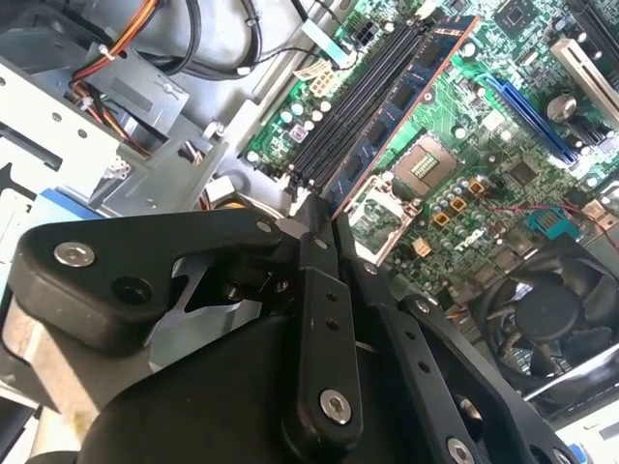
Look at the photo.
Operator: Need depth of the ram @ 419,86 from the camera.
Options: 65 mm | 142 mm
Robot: 142 mm
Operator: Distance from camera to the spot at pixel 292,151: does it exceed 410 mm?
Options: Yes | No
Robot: No
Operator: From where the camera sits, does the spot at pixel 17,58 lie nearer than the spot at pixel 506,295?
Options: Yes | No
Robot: Yes
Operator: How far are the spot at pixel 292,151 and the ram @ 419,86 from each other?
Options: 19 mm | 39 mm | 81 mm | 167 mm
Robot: 167 mm
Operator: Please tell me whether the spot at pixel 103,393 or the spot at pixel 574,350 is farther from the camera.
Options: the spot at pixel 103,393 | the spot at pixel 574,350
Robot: the spot at pixel 574,350
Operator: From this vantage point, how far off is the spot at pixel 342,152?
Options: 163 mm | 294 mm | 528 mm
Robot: 294 mm
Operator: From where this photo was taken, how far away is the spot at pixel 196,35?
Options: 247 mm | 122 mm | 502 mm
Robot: 247 mm
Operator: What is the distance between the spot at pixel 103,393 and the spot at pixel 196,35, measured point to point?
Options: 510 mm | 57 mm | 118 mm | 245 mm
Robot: 245 mm
